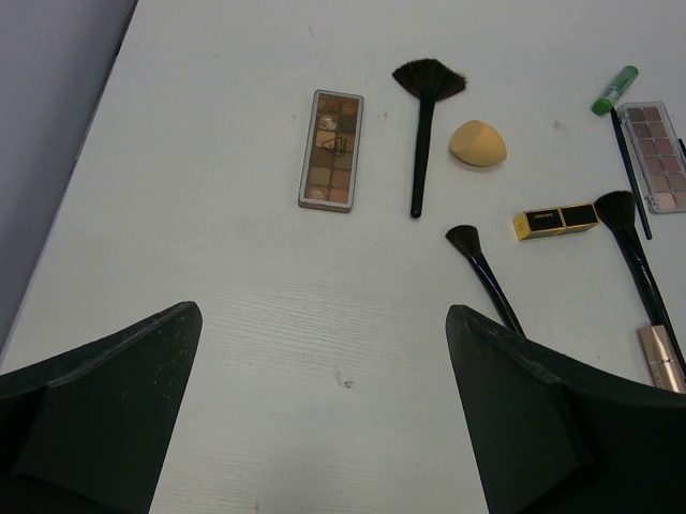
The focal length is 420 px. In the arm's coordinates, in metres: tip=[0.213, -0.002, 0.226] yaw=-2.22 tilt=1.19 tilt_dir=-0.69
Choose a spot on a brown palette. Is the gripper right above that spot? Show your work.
Brown palette: at (327, 182)
Where the gripper would land: (309, 360)
Offset right in the image ≈ 0.012 m
Offset up in the image ≈ 0.166 m
Image right, in the arm's axes = (cos(yaw), sin(yaw)) = (cos(-2.22), sin(-2.22)) = (-0.605, -0.797)
Image up, in the arm's axes = (-sin(yaw), cos(yaw)) = (0.797, -0.605)
Move = offset right × image right + offset up × image up = 0.012 × (-0.605, -0.797) + 0.166 × (0.797, -0.605) = (0.125, -0.110) m
Goal = tip + move = (0.213, -0.002) + (0.125, -0.110) = (0.338, -0.112) m
Distance to move = √(0.125² + (-0.110)²) = 0.167 m
Lined up (within 0.02 m)? 0.167 ≥ 0.02, so no
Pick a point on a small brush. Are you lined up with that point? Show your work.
Small brush: at (463, 236)
Where the gripper would land: (309, 360)
Offset right in the image ≈ 0.141 m
Offset up in the image ≈ 0.114 m
Image right, in the arm's axes = (cos(yaw), sin(yaw)) = (cos(-2.22), sin(-2.22)) = (-0.605, -0.797)
Image up, in the arm's axes = (-sin(yaw), cos(yaw)) = (0.797, -0.605)
Move = offset right × image right + offset up × image up = 0.141 × (-0.605, -0.797) + 0.114 × (0.797, -0.605) = (0.006, -0.181) m
Goal = tip + move = (0.213, -0.002) + (0.006, -0.181) = (0.219, -0.183) m
Distance to move = √(0.006² + (-0.181)²) = 0.181 m
Lined up (within 0.02 m)? 0.181 ≥ 0.02, so no
